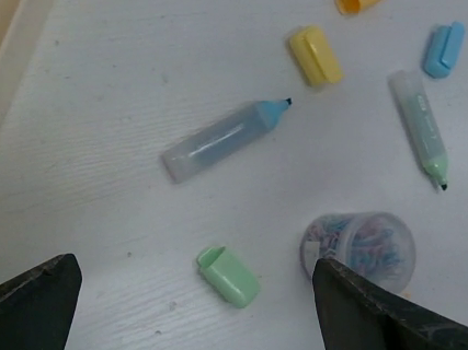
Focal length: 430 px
Report fingertip-to-green cap at column 224, row 271 range.
[A] 279 mm
[B] 134 mm
Answer: B
